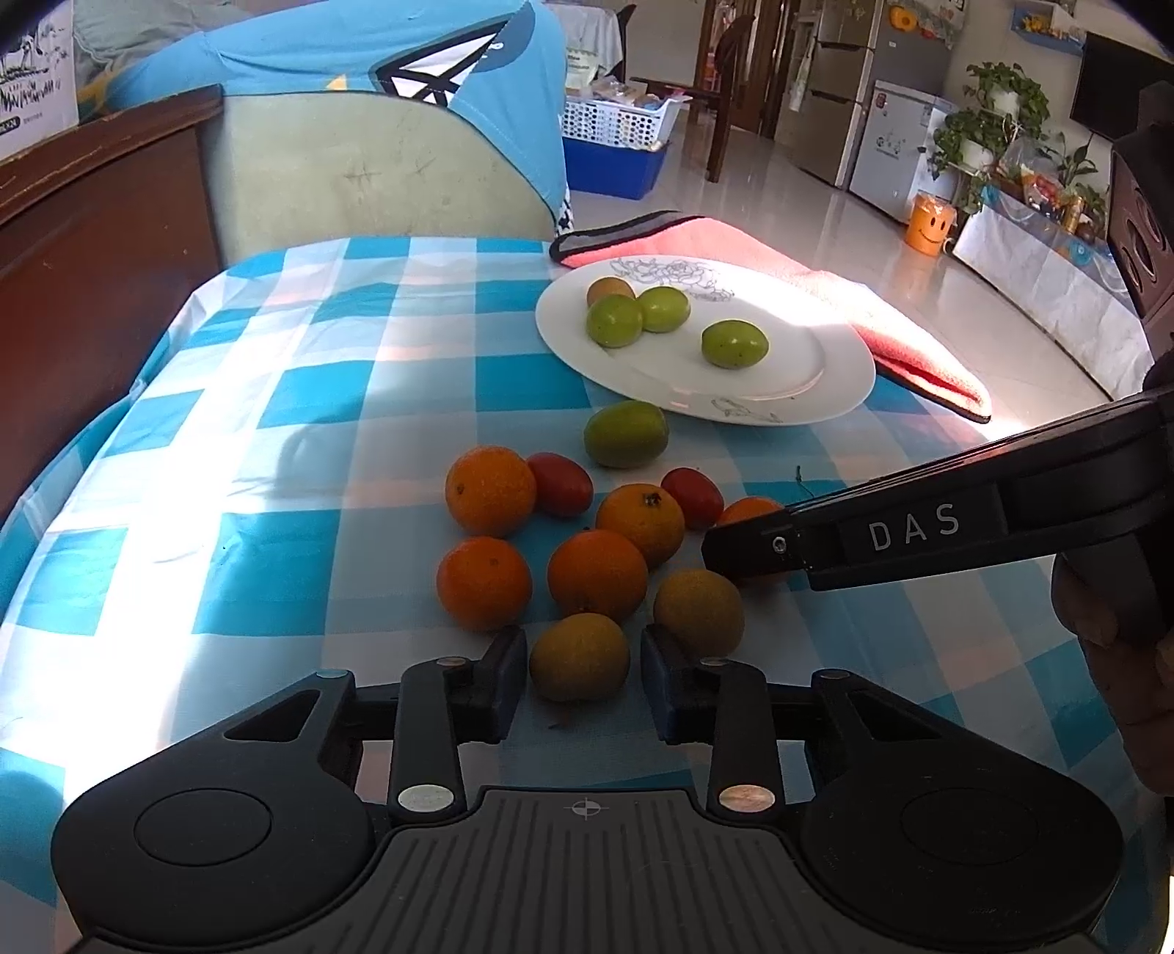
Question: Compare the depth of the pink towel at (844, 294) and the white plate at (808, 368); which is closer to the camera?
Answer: the white plate

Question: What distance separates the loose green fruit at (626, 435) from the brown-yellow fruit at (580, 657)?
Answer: 10.3 cm

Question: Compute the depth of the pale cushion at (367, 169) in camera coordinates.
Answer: 36.8 cm

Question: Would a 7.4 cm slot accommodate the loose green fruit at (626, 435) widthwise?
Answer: yes

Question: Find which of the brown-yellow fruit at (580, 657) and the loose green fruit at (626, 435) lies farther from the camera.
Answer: the loose green fruit

